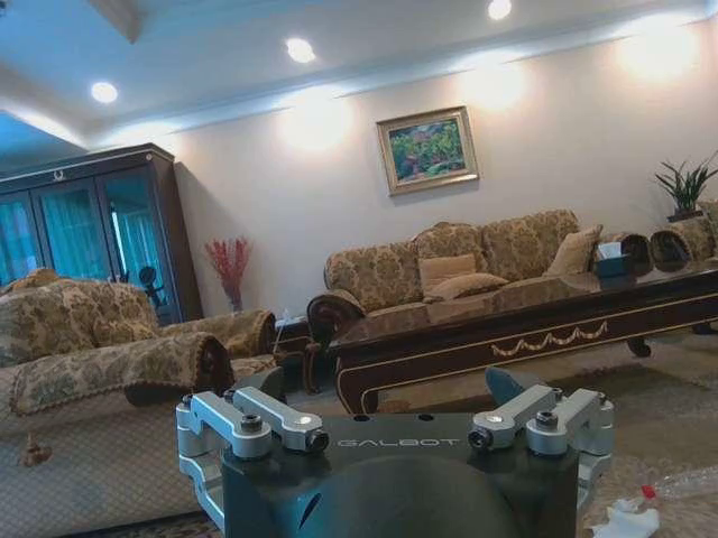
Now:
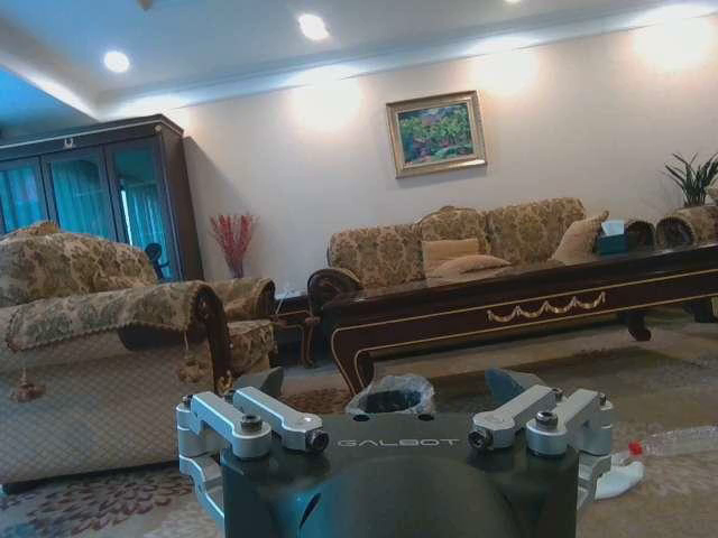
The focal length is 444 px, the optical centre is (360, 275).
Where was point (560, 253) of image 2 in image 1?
[556, 266]
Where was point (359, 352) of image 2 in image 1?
[366, 392]
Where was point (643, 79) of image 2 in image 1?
[629, 88]
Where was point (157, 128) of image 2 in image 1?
[148, 157]
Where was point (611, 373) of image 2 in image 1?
[616, 397]
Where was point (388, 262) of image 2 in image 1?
[386, 282]
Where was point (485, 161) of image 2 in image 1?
[477, 176]
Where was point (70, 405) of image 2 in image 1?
[76, 462]
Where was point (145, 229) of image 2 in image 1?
[139, 256]
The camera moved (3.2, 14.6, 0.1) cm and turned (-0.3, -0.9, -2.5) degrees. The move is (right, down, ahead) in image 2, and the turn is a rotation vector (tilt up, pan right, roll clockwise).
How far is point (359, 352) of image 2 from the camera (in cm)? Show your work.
Same point in image 1: (366, 392)
Lens distortion: small
Corrected for the turn = (366, 392) rotated by (0.3, 0.9, 2.5) degrees = (368, 390)
Disparity in y = 390 − 352 = 38 px
Pixels from centre = 390 − 275 = 115 px
Depth = (focal length × move down − pixels from centre × move ahead) / disparity = (444 × 14.6 − 115 × 0.1) / 38 = (6482.4 − 11.5) / 38 = 6470.9 / 38 = 170.3 cm
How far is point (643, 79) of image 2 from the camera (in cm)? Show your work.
Same point in image 1: (629, 88)
Lens distortion: small
Corrected for the turn = (629, 88) rotated by (0.3, 0.9, 2.5) degrees = (647, 96)
Disparity in y = 96 − 79 = 17 px
Pixels from centre = 96 − 275 = -179 px
Depth = (focal length × move down − pixels from centre × move ahead) / disparity = (444 × 14.6 − (-179) × 0.1) / 17 = (6482.4 − (-17.9)) / 17 = 6500.3 / 17 = 382.4 cm
